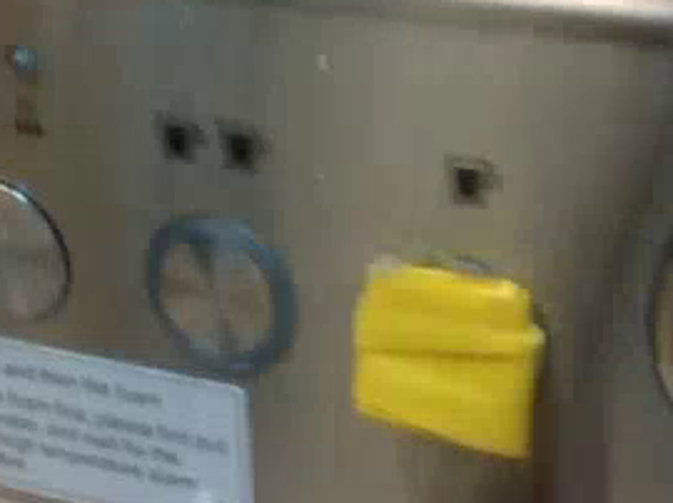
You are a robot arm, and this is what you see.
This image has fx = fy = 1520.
Could you tell me whether the yellow-covered button would fit into a gap 35 mm wide? Write 1 for yes and 0 for no. Answer: 1
Do you think the espresso machine or the instruction sticker is closer to the camera? Answer: The espresso machine is nearer the lens.
How far do you reckon the yellow-covered button at pixel (449, 344) is from the instruction sticker at pixel (108, 434)? Answer: My estimate is 54 mm.
